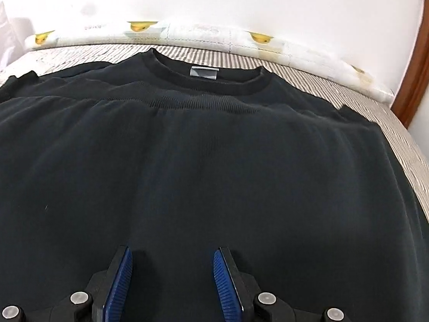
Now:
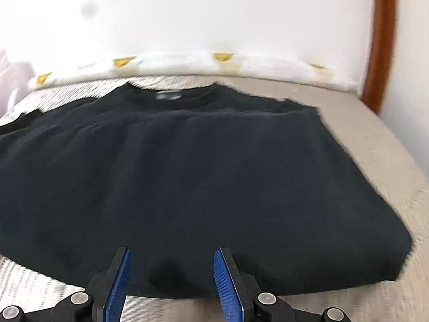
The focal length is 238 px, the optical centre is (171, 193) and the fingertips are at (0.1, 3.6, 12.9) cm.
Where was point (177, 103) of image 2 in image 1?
[219, 86]
